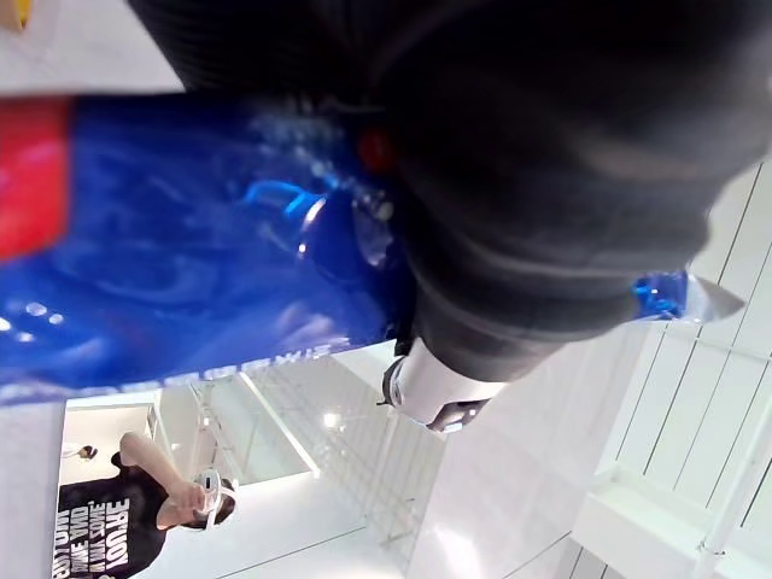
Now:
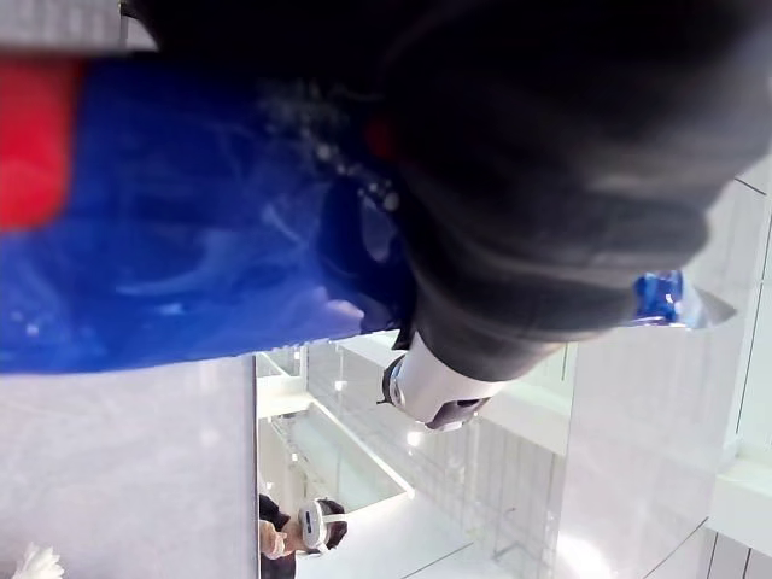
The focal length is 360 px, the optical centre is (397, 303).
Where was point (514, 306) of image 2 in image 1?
on the gripper
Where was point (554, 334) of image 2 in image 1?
on the gripper
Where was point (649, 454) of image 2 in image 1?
[533, 465]
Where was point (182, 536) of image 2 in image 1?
out of view
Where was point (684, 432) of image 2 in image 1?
[569, 450]
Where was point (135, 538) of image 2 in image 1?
out of view
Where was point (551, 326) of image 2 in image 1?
on the gripper
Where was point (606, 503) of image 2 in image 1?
[486, 505]
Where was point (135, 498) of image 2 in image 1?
out of view
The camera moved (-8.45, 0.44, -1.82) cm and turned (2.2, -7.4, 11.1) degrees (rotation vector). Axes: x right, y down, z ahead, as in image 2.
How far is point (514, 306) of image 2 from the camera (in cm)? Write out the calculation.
Match in image 1: it moves with the camera, so can't triangulate
Estimated depth ≈ 6.2 cm
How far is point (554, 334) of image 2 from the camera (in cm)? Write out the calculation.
Match in image 1: it moves with the camera, so can't triangulate
Estimated depth ≈ 6.5 cm
